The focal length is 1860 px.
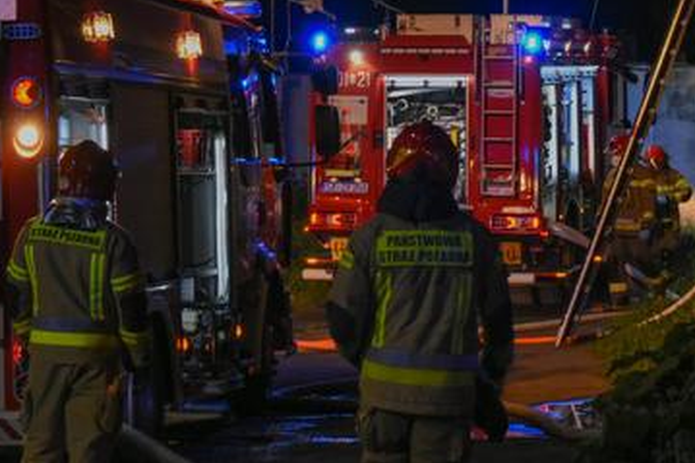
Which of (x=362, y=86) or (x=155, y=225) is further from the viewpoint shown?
(x=362, y=86)

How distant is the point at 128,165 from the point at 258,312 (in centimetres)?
254

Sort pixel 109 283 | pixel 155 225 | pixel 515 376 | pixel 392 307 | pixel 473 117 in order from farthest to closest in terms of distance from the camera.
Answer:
1. pixel 473 117
2. pixel 515 376
3. pixel 155 225
4. pixel 109 283
5. pixel 392 307

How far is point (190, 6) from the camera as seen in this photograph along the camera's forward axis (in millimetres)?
10517

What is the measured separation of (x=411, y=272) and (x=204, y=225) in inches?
193

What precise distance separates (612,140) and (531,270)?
1759mm

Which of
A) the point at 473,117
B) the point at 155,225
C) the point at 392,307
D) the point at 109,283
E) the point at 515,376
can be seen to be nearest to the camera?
the point at 392,307

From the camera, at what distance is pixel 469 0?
3262 cm

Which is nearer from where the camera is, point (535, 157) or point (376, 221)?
point (376, 221)

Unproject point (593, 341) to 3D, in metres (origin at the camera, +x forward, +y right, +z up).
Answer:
(14.65, 1.94, -0.87)

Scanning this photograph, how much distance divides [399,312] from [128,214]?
3530 mm

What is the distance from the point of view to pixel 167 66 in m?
10.0

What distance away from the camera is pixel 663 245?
18080 mm

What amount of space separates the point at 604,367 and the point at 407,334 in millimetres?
7123

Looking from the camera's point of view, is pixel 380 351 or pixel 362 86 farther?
pixel 362 86

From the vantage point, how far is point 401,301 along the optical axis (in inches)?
242

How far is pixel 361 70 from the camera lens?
18.7 meters

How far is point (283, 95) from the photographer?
12.1 metres

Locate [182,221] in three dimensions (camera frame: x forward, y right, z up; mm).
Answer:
(10556, -934, 55)

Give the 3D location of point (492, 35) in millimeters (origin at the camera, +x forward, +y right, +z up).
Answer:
(18465, 1439, 1938)

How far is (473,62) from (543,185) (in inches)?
61.4

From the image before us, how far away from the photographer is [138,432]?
8.71m

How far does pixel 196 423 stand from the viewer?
11.8 m
